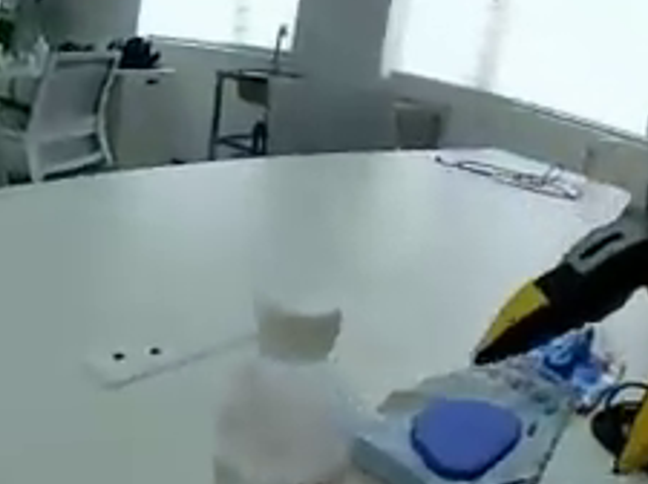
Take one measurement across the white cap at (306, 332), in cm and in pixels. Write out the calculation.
Real size ≈ 3.1 cm
Endpoints: (257, 326), (337, 336)
Apparent size = √((337 - 257)² + (336 - 326)²) = 81 px
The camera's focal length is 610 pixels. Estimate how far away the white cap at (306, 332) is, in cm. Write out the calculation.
Distance from the camera = focal length × real size / apparent size = 610 × 3.1 / 81 = 23.3 cm
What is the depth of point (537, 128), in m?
2.572
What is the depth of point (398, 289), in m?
0.737
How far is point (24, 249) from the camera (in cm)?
65.0
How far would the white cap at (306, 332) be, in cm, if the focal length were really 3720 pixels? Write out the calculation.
Distance from the camera = focal length × real size / apparent size = 3720 × 3.1 / 81 = 142.4 cm
